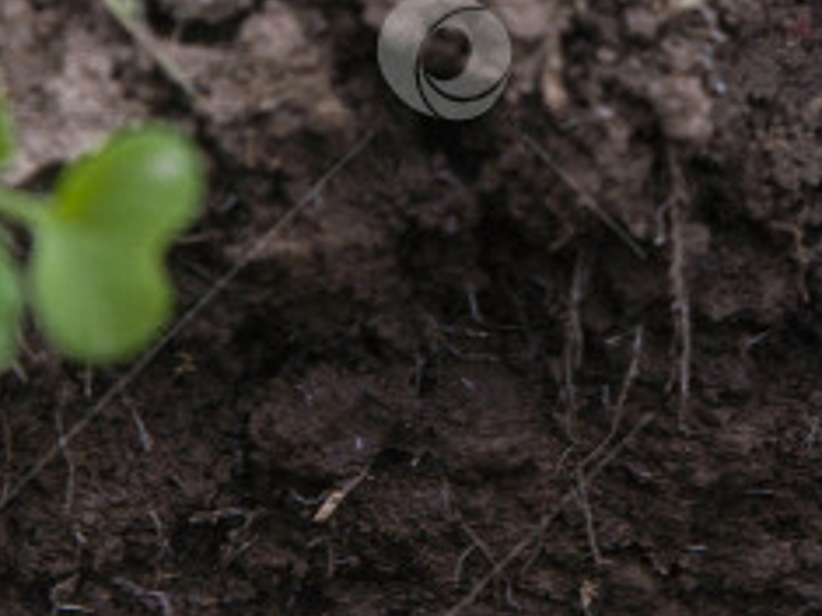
Looking at this photo, would you say the round green cotyledon leaf near (113, 243) is nearer to the camera than pixel (456, 50)?

Yes.

How far is the round green cotyledon leaf near (113, 243) from pixel (624, 418)? No need to be exact.

0.09 meters.

Estimate depth: pixel (746, 267). No need to be exact.

0.31 meters.

What is the depth value of pixel (652, 190)? No need to be exact.

0.30 meters.

How far into the scene is pixel (624, 418), counting from the camera? No need to be exact.

0.31 meters.

